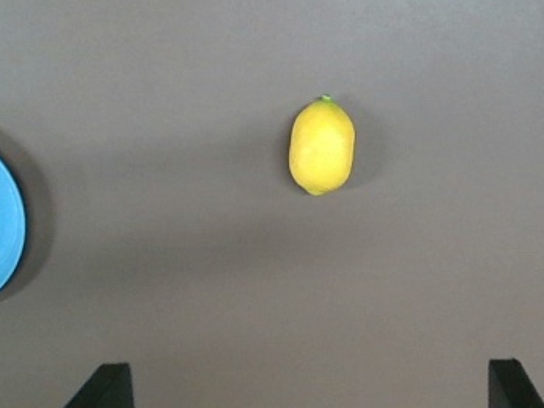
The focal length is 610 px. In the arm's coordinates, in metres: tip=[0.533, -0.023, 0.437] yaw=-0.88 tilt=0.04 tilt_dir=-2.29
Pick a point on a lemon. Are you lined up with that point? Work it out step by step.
Lemon: at (322, 139)
Going straight down, the gripper lands at: (333, 148)
Offset right in the image ~ -0.010 m
Offset up in the image ~ 0.008 m
Image right, in the arm's axes = (cos(yaw), sin(yaw)) = (cos(-0.88), sin(-0.88)) = (0.637, -0.771)
Image up, in the arm's axes = (-sin(yaw), cos(yaw)) = (0.771, 0.637)
Move = offset right * image right + offset up * image up = -0.010 * (0.637, -0.771) + 0.008 * (0.771, 0.637) = (0.000, 0.013) m
New position = tip + move = (0.533, -0.023) + (0.000, 0.013) = (0.533, -0.010) m
Length of the move = sqrt(0.000**2 + 0.013**2) = 0.013 m
Lined up (within 0.02 m)? 0.013 < 0.02, so yes
